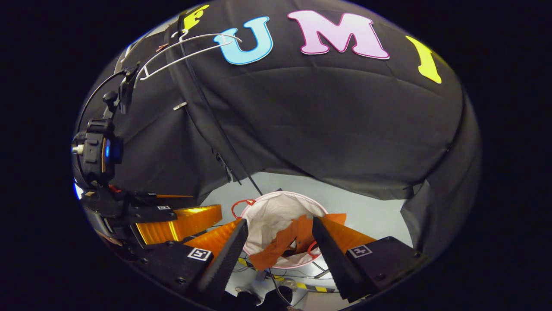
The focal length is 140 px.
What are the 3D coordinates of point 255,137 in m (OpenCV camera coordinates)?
(-0.126, -0.150, 0.813)

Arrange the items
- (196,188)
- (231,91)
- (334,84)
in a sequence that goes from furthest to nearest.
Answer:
(196,188), (231,91), (334,84)

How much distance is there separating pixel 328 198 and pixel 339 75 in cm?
84.5

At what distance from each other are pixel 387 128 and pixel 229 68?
78.4 cm

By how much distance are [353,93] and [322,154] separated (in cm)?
40.1

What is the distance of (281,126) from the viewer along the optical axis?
0.678 m

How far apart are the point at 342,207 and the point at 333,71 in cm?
90.5

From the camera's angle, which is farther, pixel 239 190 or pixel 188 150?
pixel 239 190

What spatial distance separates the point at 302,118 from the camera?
592mm

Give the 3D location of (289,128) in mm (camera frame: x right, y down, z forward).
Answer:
(62, -173, 670)

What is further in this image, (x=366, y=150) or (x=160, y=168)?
(x=160, y=168)

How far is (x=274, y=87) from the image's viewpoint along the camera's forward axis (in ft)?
1.700

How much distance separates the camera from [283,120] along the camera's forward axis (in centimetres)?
64.5

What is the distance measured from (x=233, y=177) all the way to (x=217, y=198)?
1.066 feet

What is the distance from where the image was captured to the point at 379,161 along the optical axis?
1.852ft

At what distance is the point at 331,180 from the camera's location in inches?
33.57

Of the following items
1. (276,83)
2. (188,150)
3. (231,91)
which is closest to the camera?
(276,83)

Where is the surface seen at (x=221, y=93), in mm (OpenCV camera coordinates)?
(-309, -414, 634)

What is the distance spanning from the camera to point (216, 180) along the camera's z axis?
1.288m

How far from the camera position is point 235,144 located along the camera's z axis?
0.951 metres

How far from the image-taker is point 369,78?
322mm

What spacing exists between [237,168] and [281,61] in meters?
1.036

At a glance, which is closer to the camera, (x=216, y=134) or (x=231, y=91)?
(x=231, y=91)
